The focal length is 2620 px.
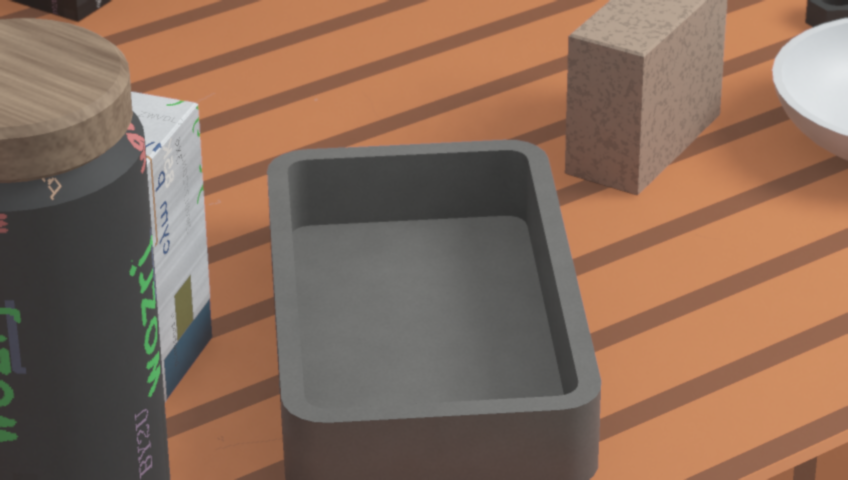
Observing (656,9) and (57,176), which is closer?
(57,176)

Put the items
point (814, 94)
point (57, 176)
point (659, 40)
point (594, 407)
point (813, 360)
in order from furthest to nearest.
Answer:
point (814, 94)
point (659, 40)
point (813, 360)
point (594, 407)
point (57, 176)

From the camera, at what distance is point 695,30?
2.839 feet

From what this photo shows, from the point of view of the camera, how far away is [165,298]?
0.754 meters

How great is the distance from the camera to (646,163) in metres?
0.861

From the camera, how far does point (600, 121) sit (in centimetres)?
85.6

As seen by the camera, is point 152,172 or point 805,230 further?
point 805,230

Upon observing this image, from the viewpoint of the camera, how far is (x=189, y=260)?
76.6cm

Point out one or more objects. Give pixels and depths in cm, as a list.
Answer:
- tray (429, 316): 80.0 cm

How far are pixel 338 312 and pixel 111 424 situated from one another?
0.161 m

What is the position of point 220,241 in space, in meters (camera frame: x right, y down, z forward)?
(-0.065, 0.000, 0.842)

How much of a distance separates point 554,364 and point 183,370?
4.33 inches

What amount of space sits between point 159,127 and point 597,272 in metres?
0.161

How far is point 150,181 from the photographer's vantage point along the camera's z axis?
0.728 metres

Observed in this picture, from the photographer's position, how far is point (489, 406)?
71.9cm

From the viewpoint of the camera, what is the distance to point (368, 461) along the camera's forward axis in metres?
0.722

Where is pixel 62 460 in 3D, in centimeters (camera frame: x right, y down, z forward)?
(-9.0, 5.5, 65.0)

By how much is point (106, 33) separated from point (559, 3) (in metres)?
0.168
